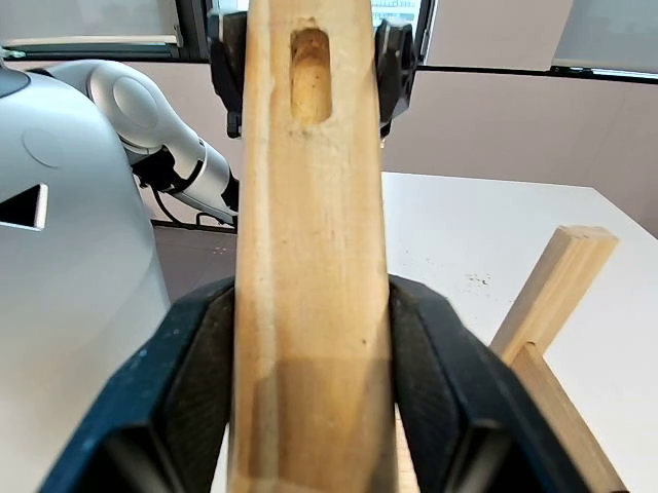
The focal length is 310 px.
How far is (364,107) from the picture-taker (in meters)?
0.09

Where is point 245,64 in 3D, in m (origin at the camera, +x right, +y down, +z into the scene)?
(-0.026, -0.065, 0.102)

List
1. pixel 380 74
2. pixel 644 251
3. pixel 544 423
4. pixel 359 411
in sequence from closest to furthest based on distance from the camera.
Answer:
1. pixel 544 423
2. pixel 359 411
3. pixel 380 74
4. pixel 644 251

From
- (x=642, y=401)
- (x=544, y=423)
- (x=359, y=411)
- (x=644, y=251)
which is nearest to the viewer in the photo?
(x=544, y=423)

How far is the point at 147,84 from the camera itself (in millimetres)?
289

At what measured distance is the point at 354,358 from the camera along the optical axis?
0.08 meters

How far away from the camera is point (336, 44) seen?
0.312 feet

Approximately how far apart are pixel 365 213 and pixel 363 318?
2.9 centimetres

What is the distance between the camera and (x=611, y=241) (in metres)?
0.20

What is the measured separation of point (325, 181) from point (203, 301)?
1.80 inches

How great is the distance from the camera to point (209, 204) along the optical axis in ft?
1.27

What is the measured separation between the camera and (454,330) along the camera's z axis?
0.211ft

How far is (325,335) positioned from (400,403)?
0.03 metres

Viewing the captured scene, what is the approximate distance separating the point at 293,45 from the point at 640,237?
32.18 inches

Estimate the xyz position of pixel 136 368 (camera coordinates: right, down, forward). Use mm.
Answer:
(-35, 19, 58)

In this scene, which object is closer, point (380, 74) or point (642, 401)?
point (380, 74)

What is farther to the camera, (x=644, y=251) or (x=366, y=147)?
(x=644, y=251)

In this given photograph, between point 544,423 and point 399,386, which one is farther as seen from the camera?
point 399,386

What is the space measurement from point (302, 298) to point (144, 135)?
28.7cm

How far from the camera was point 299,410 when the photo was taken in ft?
0.24

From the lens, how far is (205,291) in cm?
8.0

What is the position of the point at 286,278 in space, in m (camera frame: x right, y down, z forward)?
(-0.010, 0.004, 0.082)

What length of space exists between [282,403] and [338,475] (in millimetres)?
20
